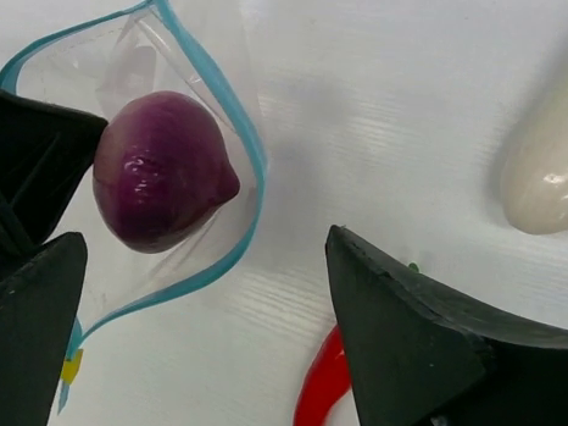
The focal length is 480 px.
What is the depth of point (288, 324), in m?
0.327
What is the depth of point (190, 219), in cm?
18.8
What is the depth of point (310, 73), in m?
0.322
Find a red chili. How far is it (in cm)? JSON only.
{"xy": [326, 383], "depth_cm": 29.2}
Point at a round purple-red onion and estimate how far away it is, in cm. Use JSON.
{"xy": [163, 175], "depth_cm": 17.8}
